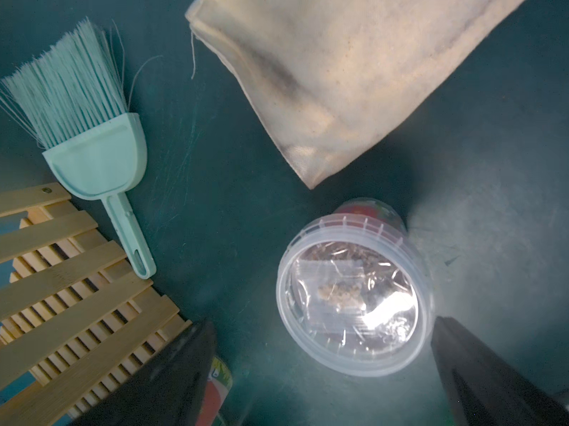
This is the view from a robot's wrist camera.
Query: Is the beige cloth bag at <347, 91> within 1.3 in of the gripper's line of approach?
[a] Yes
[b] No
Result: b
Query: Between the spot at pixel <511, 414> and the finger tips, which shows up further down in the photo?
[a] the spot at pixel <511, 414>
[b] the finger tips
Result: a
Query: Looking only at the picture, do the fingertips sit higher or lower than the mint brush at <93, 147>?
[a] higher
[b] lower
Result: b
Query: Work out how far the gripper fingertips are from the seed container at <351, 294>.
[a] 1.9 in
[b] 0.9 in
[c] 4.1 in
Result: b
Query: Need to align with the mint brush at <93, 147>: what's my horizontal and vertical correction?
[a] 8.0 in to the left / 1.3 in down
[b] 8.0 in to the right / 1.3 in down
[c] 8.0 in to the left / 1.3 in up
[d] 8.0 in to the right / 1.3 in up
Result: c
